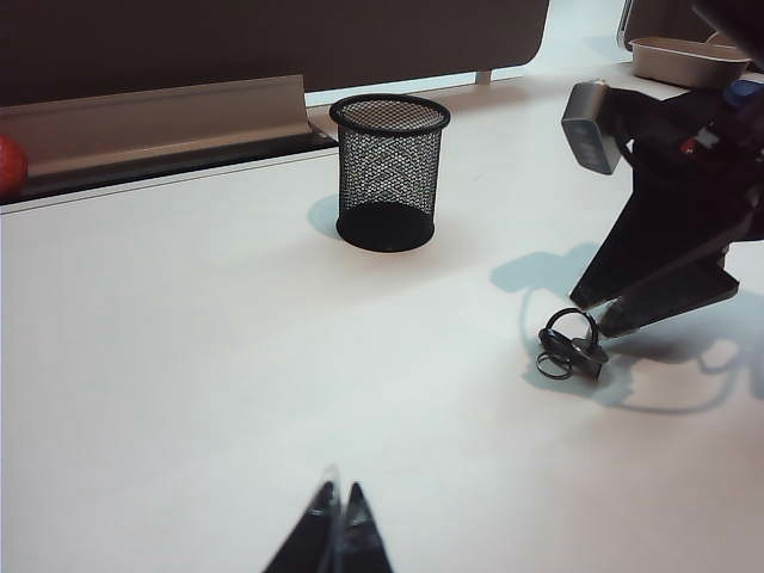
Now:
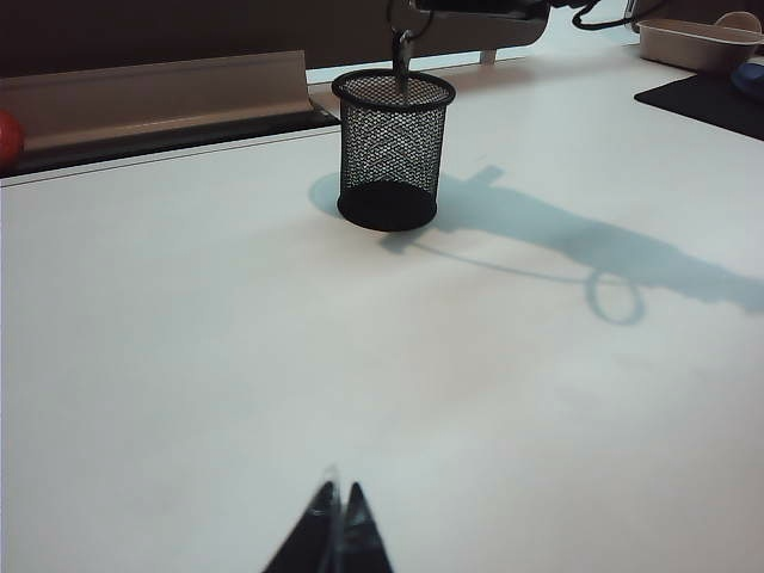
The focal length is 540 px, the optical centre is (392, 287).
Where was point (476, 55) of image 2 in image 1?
[472, 76]
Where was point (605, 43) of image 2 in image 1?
[597, 62]
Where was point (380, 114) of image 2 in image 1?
[376, 137]
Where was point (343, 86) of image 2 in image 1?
[340, 111]
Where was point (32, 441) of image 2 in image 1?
[32, 469]
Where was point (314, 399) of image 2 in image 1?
[314, 422]
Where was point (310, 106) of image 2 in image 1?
[309, 129]
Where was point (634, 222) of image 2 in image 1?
hidden
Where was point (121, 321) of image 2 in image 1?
[121, 347]
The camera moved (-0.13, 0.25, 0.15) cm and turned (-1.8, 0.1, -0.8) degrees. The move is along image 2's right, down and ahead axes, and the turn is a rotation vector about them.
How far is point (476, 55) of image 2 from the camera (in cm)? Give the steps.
In image 1: (472, 76)
Lens distortion: small
Without the rotation = (472, 76) rotated by (1.8, -0.1, 0.8) degrees = (475, 57)
Shift in y = 57 - 55 = 2 px, too small to triangulate
Depth: about 83.8 cm
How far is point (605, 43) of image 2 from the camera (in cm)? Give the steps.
In image 1: (597, 62)
Lens distortion: small
Without the rotation = (597, 62) rotated by (1.8, -0.1, 0.8) degrees = (602, 45)
Shift in x = 602 - 605 = -3 px, too small to triangulate
Depth: about 98.0 cm
